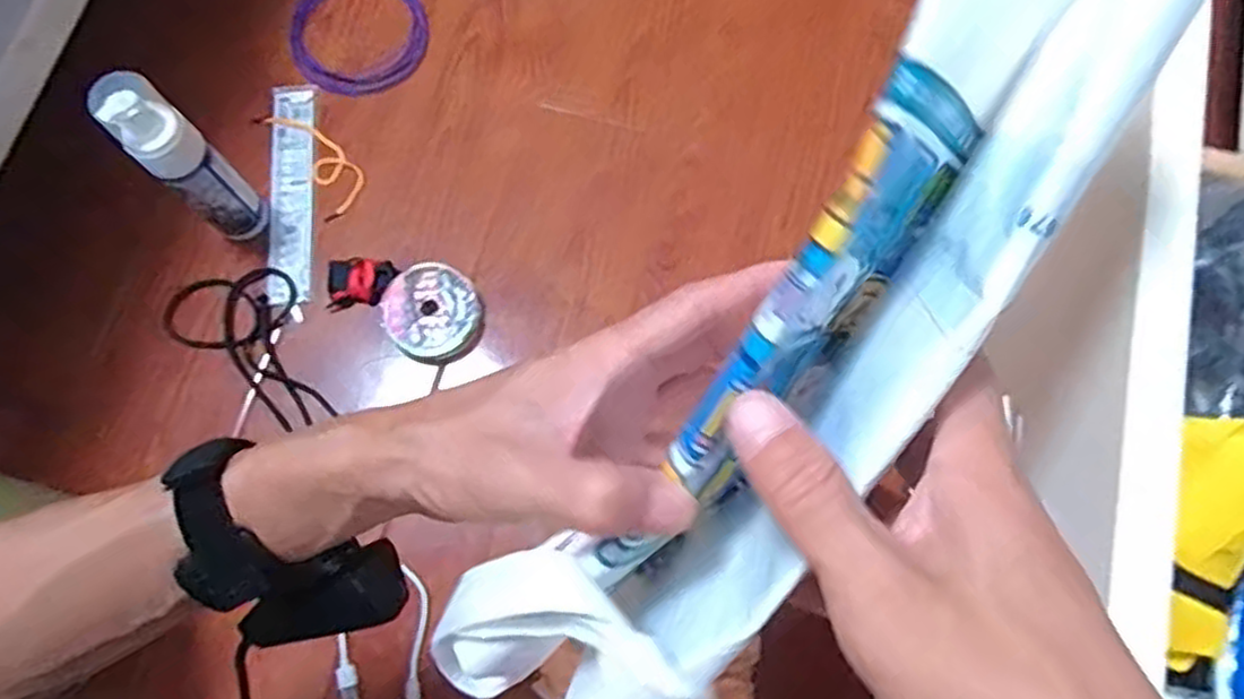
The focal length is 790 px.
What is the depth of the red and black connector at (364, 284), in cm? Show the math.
Edges: (327, 271), (400, 271)
Actual size ≈ 6.3 cm
Size in pixels = 400 - 327 = 73 px
Depth = focal length · actual size / size in pixels = 790 · 6.3 / 73 = 68.2 cm
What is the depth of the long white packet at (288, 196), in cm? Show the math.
Edges: (291, 85), (285, 302)
Actual size ≈ 19.4 cm
Size in pixels = √((291 - 285)² + (302 - 85)²) = 217 px
Depth = focal length · actual size / size in pixels = 790 · 19.4 / 217 = 70.6 cm
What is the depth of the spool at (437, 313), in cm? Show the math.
Edges: (378, 306), (483, 307)
Actual size ≈ 9.0 cm
Size in pixels = √((483 - 378)² + (307 - 306)²) = 105 px
Depth = focal length · actual size / size in pixels = 790 · 9.0 / 105 = 67.7 cm
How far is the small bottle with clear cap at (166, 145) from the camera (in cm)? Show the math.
Edges: (98, 78), (259, 236)
Actual size ≈ 17.5 cm
Size in pixels = √((259 - 98)² + (236 - 78)²) = 226 px
Depth = focal length · actual size / size in pixels = 790 · 17.5 / 226 = 61.2 cm
